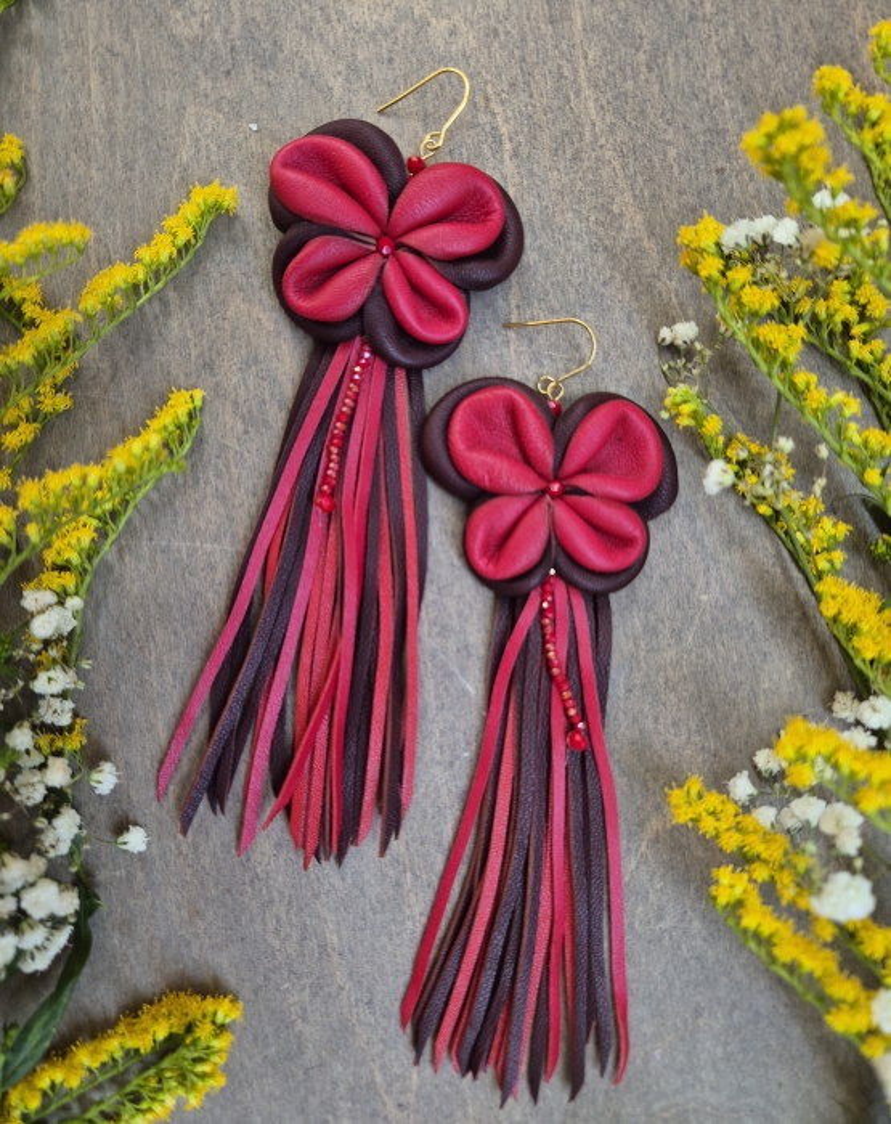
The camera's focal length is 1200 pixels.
Please, the length of the red fringe strip at (532, 872)?
1: 10.0 cm
2: 5.1 cm
1
Please, the length of the leather earring at (345, 485)?
1: 10.2 cm
2: 15.5 cm
3: 23.6 cm
4: 35.8 cm
2
What's the grasp width for the dark burgundy petal at (440, 434) in cm?
2.4 cm.
Ignore everything else; how wide is the yellow flower sprig at (766, 487) in cm?
1.1 cm.
